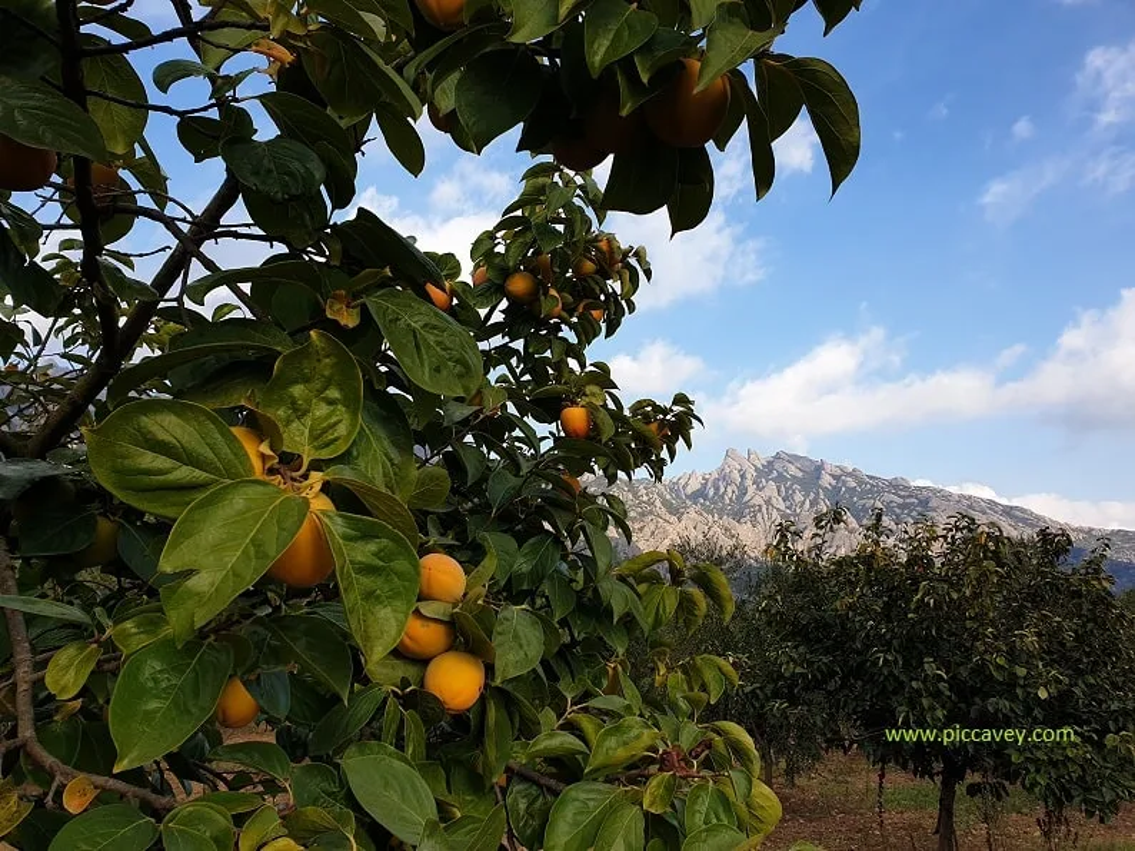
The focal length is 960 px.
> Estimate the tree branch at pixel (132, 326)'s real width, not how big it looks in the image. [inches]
That'd be about 0.9 inches.
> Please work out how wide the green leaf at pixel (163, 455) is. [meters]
0.081 meters
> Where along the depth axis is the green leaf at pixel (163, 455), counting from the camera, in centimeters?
It's about 67.1 centimeters away.
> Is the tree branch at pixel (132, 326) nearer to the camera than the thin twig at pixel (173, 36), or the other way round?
The thin twig is in front.
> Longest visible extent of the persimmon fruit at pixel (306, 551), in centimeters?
Somewhere around 7.0 centimeters.
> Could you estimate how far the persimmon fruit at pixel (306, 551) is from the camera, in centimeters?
Roughly 68.5 centimeters from the viewpoint.
